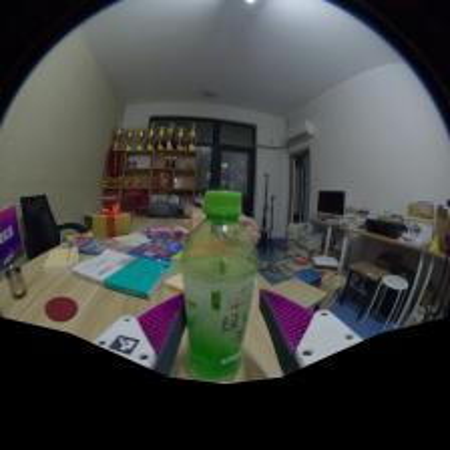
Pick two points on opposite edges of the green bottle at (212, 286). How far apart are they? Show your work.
Actual size ≈ 4.5 cm
Edges: (183, 286), (254, 286)
Size in the image = 254 - 183 = 71 px
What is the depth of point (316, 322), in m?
0.083
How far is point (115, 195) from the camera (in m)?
2.772
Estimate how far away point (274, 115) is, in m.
3.426
